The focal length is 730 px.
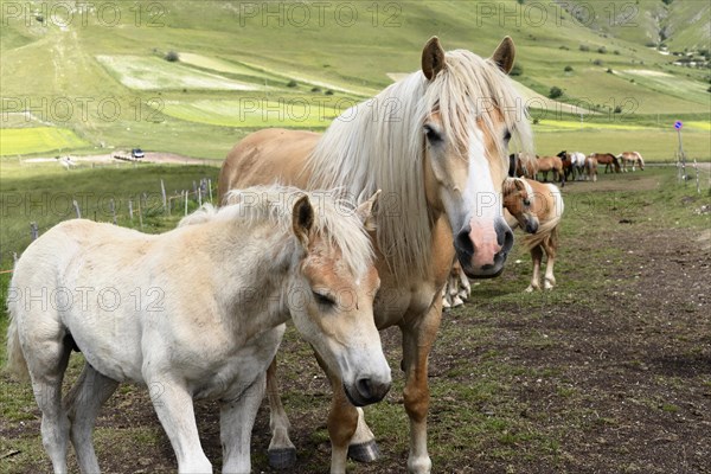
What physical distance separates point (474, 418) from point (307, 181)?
269 centimetres

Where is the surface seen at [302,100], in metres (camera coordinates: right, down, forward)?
(-5.53, -14.35, 76.50)

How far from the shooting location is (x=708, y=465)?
5.49 m

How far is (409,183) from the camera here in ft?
15.5

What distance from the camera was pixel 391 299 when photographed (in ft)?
16.4

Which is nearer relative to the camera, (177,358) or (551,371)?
(177,358)

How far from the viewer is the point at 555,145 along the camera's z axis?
52.8 metres

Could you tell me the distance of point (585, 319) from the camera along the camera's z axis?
9914mm

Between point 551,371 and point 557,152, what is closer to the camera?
point 551,371

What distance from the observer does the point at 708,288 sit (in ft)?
37.3

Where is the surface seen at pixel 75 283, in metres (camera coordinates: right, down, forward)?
(-1.85, 0.31, 4.82)

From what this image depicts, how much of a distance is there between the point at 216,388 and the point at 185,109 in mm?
71392

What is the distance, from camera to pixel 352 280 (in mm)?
3771

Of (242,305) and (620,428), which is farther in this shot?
(620,428)

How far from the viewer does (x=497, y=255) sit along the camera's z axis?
385 centimetres

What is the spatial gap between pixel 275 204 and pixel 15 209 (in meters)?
26.9

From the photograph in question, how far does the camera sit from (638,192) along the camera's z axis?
1109 inches

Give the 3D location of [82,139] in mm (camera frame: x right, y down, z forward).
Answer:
(-21891, -7835, 58469)

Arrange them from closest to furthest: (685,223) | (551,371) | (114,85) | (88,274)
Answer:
(88,274)
(551,371)
(685,223)
(114,85)

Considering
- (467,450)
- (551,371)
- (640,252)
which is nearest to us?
(467,450)

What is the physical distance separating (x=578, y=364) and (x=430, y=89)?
464cm

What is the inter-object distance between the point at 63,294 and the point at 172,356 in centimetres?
125

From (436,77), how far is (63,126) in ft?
215
